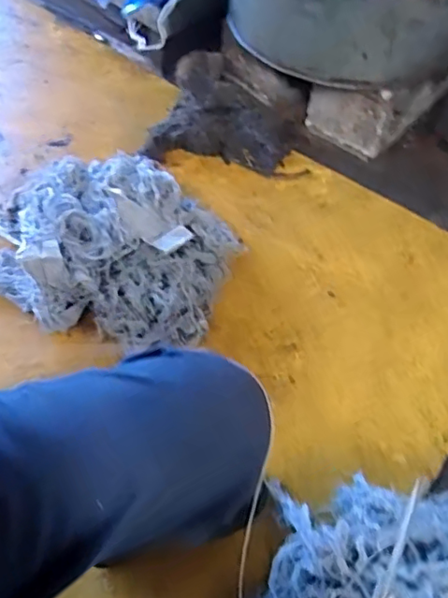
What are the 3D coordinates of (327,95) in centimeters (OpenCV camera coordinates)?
(21.9, -42.9, 116.2)

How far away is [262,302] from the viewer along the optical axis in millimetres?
1021

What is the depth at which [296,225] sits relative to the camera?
1.120 metres

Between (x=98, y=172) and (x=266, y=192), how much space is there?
13.72 inches

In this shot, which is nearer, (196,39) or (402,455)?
(402,455)

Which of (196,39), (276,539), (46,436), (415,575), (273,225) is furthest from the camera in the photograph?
(196,39)

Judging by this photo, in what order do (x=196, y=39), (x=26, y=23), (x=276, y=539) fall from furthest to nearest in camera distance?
(x=26, y=23) → (x=196, y=39) → (x=276, y=539)

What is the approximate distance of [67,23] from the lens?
1454 mm

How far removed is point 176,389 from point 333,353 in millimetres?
601

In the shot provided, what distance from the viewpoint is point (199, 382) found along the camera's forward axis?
16.85 inches

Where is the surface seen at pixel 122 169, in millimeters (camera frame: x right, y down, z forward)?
(-189, -239, 1019)

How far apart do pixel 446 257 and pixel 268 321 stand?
370 mm

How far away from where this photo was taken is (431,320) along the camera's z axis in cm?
100.4

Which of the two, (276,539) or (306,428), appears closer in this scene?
(276,539)

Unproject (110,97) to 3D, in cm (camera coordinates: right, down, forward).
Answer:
(-26.6, -47.2, 127.9)

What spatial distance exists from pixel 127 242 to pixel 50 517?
59.4 centimetres

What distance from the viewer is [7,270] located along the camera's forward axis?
1.027m

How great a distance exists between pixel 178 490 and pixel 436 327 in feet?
2.356

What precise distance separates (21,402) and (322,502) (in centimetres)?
54.4

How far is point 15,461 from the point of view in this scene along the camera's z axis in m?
0.408

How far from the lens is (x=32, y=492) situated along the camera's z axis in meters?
0.411

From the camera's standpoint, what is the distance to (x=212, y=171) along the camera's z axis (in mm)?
1192

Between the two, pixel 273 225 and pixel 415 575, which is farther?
pixel 273 225
